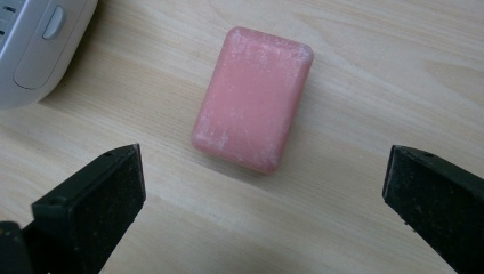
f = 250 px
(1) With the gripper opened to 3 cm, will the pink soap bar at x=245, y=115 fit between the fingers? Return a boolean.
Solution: false
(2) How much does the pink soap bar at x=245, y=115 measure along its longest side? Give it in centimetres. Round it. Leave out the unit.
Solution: 8
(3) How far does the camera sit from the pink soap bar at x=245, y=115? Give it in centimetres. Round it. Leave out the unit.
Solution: 14
